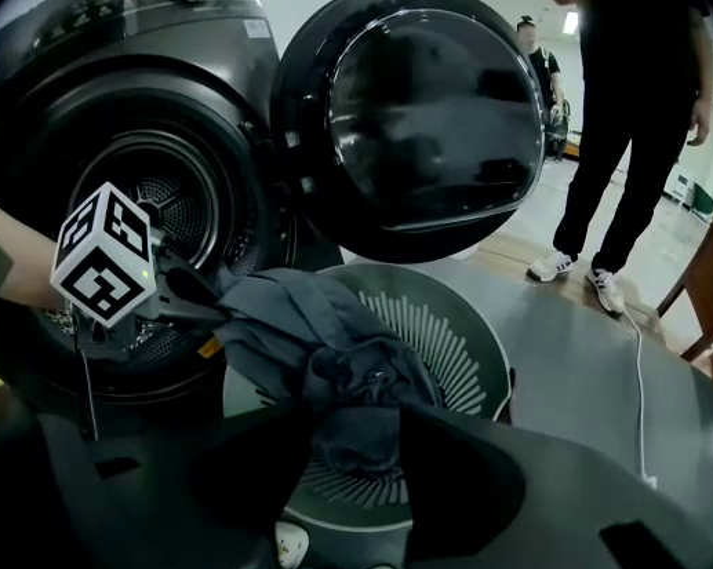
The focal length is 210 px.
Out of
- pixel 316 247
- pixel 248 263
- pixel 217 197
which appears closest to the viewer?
pixel 248 263

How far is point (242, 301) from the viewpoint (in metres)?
0.24

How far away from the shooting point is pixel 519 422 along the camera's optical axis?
1.042ft

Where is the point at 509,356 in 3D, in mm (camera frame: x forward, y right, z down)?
(436, 387, 173)

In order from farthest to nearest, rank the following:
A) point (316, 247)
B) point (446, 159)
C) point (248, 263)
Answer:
point (316, 247)
point (248, 263)
point (446, 159)

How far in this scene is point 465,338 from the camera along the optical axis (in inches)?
10.60

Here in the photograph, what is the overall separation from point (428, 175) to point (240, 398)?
15.64 inches

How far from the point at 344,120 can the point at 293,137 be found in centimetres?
8.3

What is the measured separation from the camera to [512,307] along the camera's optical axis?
1.772ft

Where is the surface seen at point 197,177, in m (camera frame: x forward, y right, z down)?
(0.535, -0.498, -0.353)

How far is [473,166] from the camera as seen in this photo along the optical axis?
0.859ft

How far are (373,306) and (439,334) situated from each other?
13.1 centimetres

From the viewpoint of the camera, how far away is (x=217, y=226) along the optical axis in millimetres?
620

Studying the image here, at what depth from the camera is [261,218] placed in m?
0.33

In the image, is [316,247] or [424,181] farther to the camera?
[316,247]

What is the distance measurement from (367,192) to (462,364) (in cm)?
28.6

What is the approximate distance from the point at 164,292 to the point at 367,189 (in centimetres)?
26.3

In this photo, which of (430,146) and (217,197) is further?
(217,197)

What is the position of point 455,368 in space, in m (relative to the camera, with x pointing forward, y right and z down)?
(0.308, 0.165, 0.137)

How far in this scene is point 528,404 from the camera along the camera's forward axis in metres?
0.34

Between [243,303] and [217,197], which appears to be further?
[217,197]

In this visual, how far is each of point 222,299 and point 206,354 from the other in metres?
0.14

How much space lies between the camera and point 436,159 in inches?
9.98
